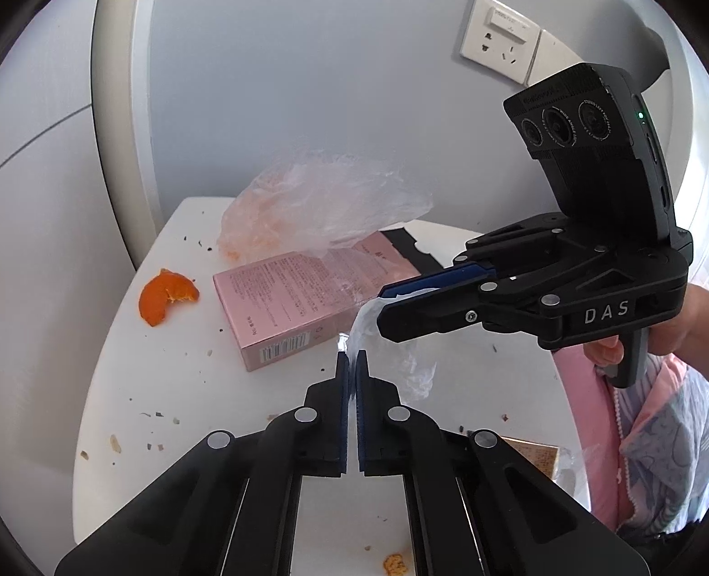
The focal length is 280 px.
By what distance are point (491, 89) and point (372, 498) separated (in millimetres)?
386

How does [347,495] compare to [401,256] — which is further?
[401,256]

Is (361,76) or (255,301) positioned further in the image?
(361,76)

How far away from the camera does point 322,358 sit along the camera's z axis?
6.80 inches

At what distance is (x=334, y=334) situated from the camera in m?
0.181

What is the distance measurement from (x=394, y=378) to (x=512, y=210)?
1.078 feet

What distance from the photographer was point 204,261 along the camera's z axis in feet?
0.664

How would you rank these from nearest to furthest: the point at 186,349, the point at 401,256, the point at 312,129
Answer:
the point at 186,349 → the point at 401,256 → the point at 312,129

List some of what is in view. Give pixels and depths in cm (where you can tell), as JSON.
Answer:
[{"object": "pink carton", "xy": [304, 299], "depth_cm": 16.1}, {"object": "socket", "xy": [501, 37]}, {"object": "orange peel", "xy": [165, 296], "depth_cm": 16.6}, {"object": "white round table", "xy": [141, 385], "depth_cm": 12.5}, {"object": "crumpled white tissue", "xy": [410, 367]}, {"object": "clear plastic bag", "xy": [327, 208]}]

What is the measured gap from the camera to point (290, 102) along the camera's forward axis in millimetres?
238

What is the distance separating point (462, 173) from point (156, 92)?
385mm

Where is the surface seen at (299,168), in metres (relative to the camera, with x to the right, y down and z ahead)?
(-0.031, -0.069, 0.146)

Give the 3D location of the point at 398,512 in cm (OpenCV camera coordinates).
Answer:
(2.4, 12.4, 11.5)

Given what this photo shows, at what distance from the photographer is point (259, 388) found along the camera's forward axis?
14.9cm

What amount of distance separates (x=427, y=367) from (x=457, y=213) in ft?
0.828

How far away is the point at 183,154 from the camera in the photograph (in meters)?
0.257

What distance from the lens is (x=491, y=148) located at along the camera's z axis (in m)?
0.284

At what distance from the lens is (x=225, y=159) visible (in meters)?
0.275
